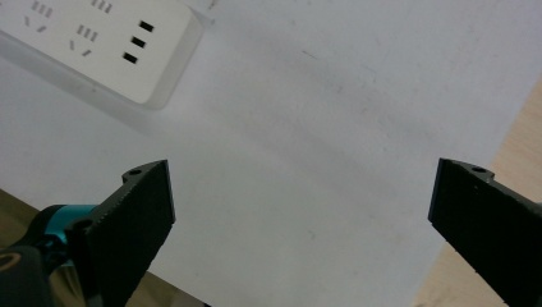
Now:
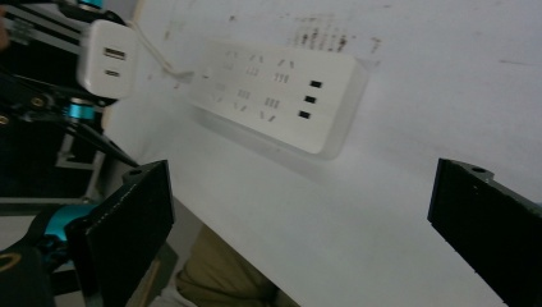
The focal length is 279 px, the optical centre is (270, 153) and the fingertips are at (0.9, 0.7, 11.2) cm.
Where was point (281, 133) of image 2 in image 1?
[99, 73]
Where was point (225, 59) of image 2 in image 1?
out of view
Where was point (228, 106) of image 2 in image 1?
[15, 20]
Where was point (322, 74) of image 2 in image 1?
[154, 17]
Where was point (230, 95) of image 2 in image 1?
[19, 4]
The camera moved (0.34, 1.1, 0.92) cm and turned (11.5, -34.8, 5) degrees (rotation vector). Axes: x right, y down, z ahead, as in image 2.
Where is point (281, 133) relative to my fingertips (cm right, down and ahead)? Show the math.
Match in image 1: (99, 73)
Lens distortion: small
Without the rotation = (99, 73) rotated by (-11.5, 34.8, -5) degrees = (285, 145)
Disparity in y = 145 − 133 = 12 px
Pixels from centre = 145 − 153 = -8 px
Depth = (focal length × move down − pixels from centre × move ahead) / disparity = (279 × 1.1 − (-8) × 0.92) / 12 = (306.9 − (-7.36)) / 12 = 314.26 / 12 = 26.2 cm
Right of the camera = (x − centre x) × depth / focal length = (281 − 270) × 26.2 / 279 = 1.0 cm
Down from the camera = (y − centre y) × depth / focal length = (133 − 153) × 26.2 / 279 = -1.9 cm
Offset = (right, down, depth) − fingertips = (1.0, -1.9, 26.2) − (0.9, 0.7, 11.2) = (0.1, -2.6, 15.0) cm
Between the fingers? no
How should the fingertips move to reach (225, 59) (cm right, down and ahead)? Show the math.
Match in image 1: out of view, so can't triangulate
Estimated depth ≈ 32.2 cm
Right of the camera = (x − centre x) × depth / focal length = (225 − 270) × 32.2 / 279 = -5.2 cm
Down from the camera = (y − centre y) × depth / focal length = (59 − 153) × 32.2 / 279 = -10.8 cm
Offset = (right, down, depth) − fingertips = (-5.2, -10.8, 32.2) − (0.9, 0.7, 11.2) = (-6.1, -11.5, 21.0) cm
Between the fingers? no
